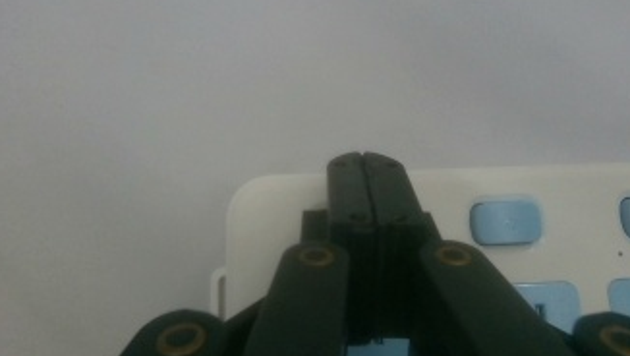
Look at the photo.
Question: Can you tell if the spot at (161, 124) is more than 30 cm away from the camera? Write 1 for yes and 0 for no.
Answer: 0

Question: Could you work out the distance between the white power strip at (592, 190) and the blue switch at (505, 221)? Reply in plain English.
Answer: Straight-line distance, the white power strip at (592, 190) to the blue switch at (505, 221): 2.8 cm.

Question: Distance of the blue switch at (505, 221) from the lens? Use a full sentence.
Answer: Seen from the camera, the blue switch at (505, 221) lies at a depth of 11.0 cm.

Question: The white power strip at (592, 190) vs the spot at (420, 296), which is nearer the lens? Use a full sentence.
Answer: Measured from the camera, the closer of the white power strip at (592, 190) and the spot at (420, 296) is the spot at (420, 296).

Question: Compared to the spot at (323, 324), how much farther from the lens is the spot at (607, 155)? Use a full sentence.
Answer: From the camera, the spot at (607, 155) is more distant than the spot at (323, 324) by 9.0 cm.

